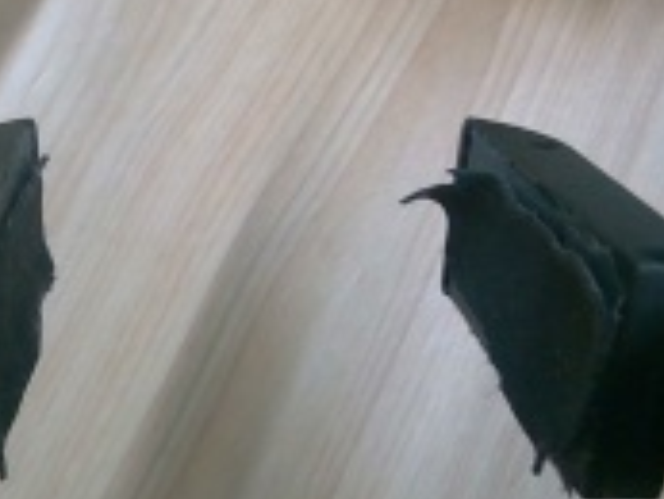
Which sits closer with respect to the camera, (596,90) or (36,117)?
(36,117)

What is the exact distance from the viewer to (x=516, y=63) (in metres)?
0.170

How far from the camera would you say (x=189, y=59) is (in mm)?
158

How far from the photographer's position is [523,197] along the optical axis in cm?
9.3

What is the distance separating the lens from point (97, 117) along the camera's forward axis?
0.503ft

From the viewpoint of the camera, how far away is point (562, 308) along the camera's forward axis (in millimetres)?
87

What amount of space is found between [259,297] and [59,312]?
0.119 ft

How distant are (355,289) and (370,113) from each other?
0.034 m

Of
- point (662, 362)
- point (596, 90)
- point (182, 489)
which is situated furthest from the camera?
point (596, 90)

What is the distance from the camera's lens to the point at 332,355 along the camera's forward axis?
154 millimetres

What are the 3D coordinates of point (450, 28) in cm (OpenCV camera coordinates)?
(2.3, -4.4, 16.9)

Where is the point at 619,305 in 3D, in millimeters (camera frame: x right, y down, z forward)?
(25, 5, 79)

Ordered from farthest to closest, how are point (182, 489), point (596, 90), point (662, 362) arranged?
point (596, 90)
point (182, 489)
point (662, 362)

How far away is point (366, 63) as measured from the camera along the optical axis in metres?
0.165

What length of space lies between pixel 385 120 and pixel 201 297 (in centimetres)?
4.9

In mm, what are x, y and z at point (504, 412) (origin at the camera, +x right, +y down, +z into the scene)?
(30, 29, 157)

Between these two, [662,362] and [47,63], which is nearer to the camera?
[662,362]

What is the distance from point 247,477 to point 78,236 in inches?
2.07

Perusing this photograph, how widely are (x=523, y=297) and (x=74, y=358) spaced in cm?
8.5

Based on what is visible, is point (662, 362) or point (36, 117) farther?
point (36, 117)

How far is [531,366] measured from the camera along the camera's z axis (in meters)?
0.093

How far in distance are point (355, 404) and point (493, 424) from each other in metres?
0.025

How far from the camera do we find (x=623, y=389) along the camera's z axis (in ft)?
0.270
